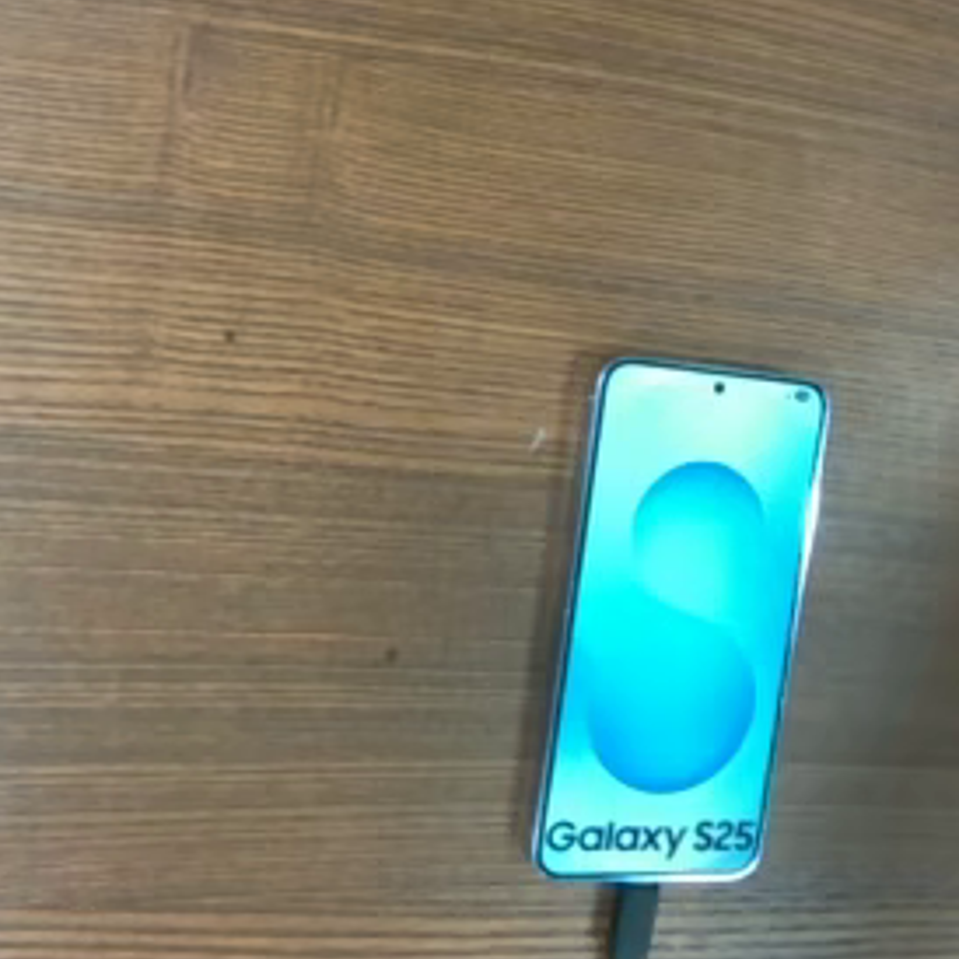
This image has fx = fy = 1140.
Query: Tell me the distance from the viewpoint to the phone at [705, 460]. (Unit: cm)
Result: Seen from the camera, the phone at [705, 460] lies at a depth of 31.3 centimetres.
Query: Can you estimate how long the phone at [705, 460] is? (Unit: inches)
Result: Taking its longest dimension, the phone at [705, 460] measures about 5.7 inches.
